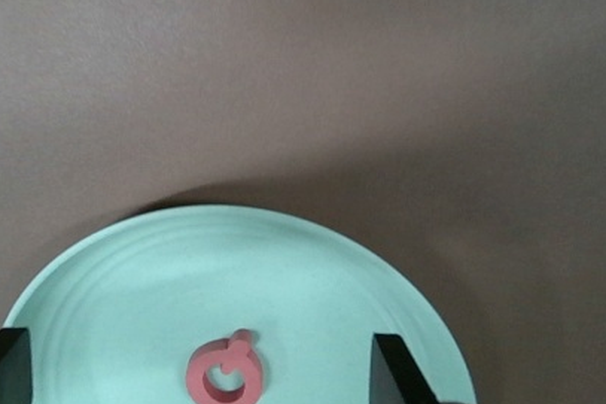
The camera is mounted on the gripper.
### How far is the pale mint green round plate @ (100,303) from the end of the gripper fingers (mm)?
96 millimeters.

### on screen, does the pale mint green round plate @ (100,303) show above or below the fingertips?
Above.

